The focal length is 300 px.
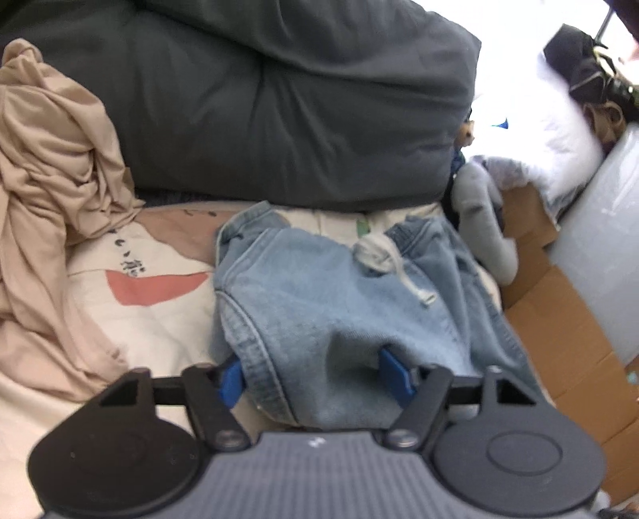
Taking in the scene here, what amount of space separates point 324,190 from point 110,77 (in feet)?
1.05

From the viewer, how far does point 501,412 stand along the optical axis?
62 mm

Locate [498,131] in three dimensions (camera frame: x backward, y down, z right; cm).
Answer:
(-62.3, -40.2, 48.6)

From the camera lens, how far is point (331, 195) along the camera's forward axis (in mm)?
428

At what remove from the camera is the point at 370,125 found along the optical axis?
0.39m

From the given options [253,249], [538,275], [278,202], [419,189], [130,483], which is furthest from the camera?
[538,275]

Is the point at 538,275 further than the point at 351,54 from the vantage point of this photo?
Yes

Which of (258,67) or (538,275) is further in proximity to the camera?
(538,275)

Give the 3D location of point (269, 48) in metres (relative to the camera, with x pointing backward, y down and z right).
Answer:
(-0.253, -0.258, -0.057)

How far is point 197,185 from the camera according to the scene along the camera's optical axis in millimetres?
309

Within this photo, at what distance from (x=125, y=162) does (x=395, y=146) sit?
388 millimetres

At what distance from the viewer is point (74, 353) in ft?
0.41

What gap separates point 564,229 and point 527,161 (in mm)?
211

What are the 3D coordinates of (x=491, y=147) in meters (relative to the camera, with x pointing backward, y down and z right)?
(-0.609, -0.338, 0.441)

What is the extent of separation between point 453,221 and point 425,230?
22.6 cm

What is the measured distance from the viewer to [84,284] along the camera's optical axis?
0.16 m

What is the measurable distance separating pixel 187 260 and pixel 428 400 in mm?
238

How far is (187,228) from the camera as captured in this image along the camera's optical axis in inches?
10.92

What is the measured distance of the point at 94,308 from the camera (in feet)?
0.52

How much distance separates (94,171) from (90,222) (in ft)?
0.16

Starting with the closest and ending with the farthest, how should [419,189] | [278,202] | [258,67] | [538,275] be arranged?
[258,67] < [278,202] < [419,189] < [538,275]

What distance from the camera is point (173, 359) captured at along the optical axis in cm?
18.4

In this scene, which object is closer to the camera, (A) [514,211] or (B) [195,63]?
(B) [195,63]
